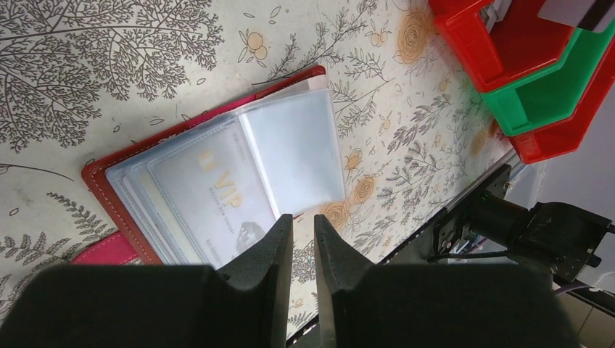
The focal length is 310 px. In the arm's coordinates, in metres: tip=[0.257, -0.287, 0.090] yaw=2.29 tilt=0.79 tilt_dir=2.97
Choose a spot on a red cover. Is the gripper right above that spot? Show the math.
Red cover: at (93, 173)
Where the gripper would land: (241, 174)
Offset right in the image ≈ -0.075 m
Offset up in the image ≈ 0.016 m
Image right, in the arm's axes = (cos(yaw), sin(yaw)) = (cos(2.29), sin(2.29)) = (-0.659, 0.752)
Image up, in the arm's axes = (-sin(yaw), cos(yaw)) = (-0.752, -0.659)
Move = offset right * image right + offset up * image up = -0.075 * (-0.659, 0.752) + 0.016 * (-0.752, -0.659) = (0.037, -0.067) m
Target = tip + move = (0.257, -0.287) + (0.037, -0.067) = (0.294, -0.354) m
Length of the move = sqrt(0.037^2 + (-0.067)^2) = 0.077 m
Lined up (within 0.02 m)? 0.077 >= 0.02, so no
